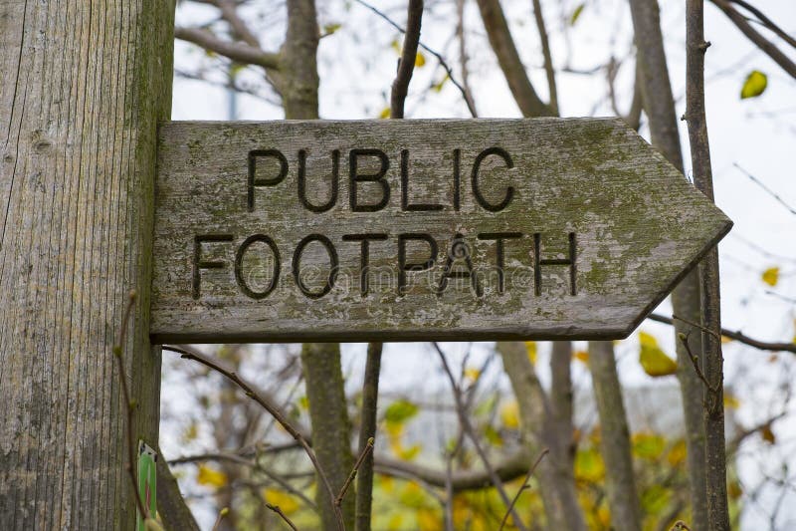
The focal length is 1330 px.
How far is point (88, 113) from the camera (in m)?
1.04
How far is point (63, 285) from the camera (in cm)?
101.7
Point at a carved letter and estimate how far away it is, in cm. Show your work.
Pixel: (476, 179)
Opposite edges: (491, 147), (492, 211)
Size in the image = sqrt((492 - 491)^2 + (211 - 147)^2) = 64 px
Actual size ≈ 5.1 cm
Distance from the camera = focal length * actual size / size in the image = 1330 * 5.1 / 64 = 106.0 cm
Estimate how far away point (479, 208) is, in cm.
105.5
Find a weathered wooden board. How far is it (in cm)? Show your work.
Pixel: (417, 230)
Opposite edges: (154, 238), (727, 226)
Size in the image = sqrt((727 - 154)^2 + (238 - 226)^2) = 573 px
Actual size ≈ 45.1 cm
Distance from the camera = focal length * actual size / size in the image = 1330 * 45.1 / 573 = 104.7 cm
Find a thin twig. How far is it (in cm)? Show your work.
Pixel: (129, 405)
Opposite edges: (129, 294), (143, 519)
Size in the image = sqrt((143 - 129)^2 + (519 - 294)^2) = 225 px
Actual size ≈ 15.8 cm
Distance from the camera = focal length * actual size / size in the image = 1330 * 15.8 / 225 = 93.4 cm
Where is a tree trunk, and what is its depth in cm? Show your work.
Pixel: (615, 436)
Opposite edges: (599, 341), (629, 530)
Size in the image = sqrt((629 - 599)^2 + (530 - 341)^2) = 191 px
Actual size ≈ 28.1 cm
Distance from the camera = focal length * actual size / size in the image = 1330 * 28.1 / 191 = 195.7 cm
